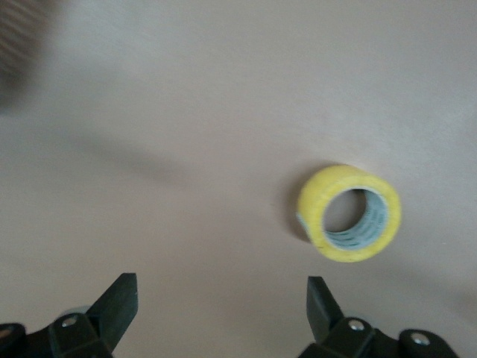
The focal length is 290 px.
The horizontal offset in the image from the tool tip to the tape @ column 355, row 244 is one hundred forty-eight millimetres to the right.
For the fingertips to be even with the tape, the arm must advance one hundred eighty-three millimetres.
